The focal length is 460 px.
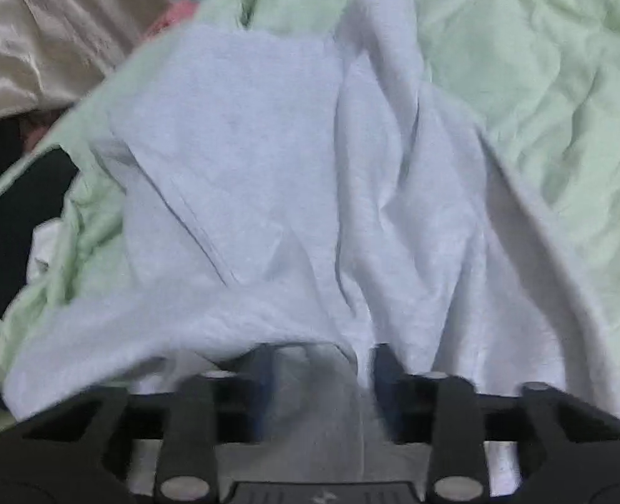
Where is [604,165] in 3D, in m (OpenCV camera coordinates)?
(0.162, -0.048, 0.217)

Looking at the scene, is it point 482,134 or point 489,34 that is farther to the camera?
point 489,34

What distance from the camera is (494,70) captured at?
11.36 inches

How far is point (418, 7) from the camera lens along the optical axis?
1.169 feet

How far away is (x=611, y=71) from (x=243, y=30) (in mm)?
293

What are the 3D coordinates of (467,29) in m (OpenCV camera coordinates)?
(0.122, -0.173, 0.317)

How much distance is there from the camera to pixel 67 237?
1.218ft

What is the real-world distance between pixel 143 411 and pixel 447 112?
0.248 metres

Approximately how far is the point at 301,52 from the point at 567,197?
9.66 inches

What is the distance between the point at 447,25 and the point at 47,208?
413 mm

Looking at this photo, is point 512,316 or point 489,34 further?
point 489,34

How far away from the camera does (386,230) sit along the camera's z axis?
242mm

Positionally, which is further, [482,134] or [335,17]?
[335,17]

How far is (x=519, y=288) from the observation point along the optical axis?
20.1 centimetres

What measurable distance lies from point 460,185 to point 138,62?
1.683 ft

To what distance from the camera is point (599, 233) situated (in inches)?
7.88

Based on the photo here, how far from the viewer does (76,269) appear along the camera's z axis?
368 mm

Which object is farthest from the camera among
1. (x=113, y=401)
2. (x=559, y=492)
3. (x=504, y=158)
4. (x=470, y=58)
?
(x=470, y=58)

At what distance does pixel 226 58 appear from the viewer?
0.360m

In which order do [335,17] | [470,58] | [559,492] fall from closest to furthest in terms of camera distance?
1. [559,492]
2. [470,58]
3. [335,17]

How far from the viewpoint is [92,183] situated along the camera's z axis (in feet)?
1.262

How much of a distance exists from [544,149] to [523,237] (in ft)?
0.218

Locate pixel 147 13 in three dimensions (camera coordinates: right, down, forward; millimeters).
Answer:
(-454, -656, 1111)
